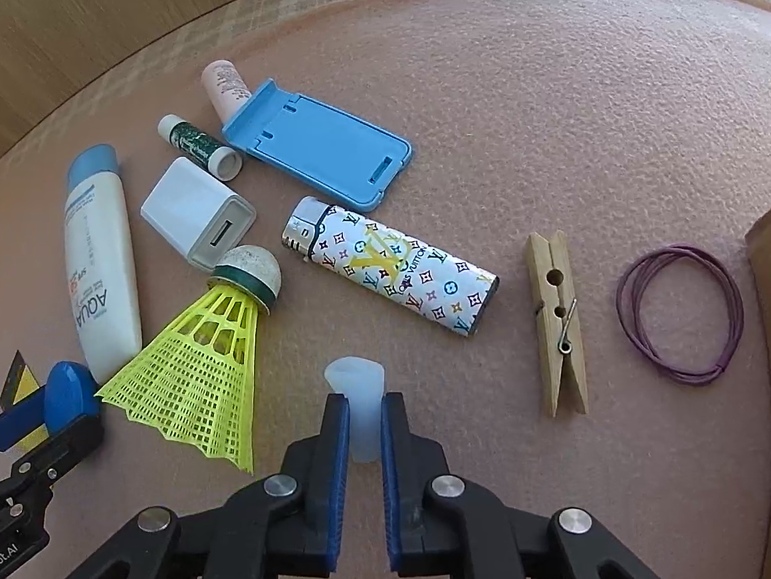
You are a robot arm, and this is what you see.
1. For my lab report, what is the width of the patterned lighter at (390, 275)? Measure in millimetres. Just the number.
22
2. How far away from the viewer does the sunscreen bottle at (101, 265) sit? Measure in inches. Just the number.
6.7
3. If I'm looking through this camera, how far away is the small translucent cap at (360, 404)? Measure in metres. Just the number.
0.119
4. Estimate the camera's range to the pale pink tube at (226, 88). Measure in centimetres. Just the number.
17.9
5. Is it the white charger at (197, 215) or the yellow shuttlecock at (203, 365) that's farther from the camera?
white charger
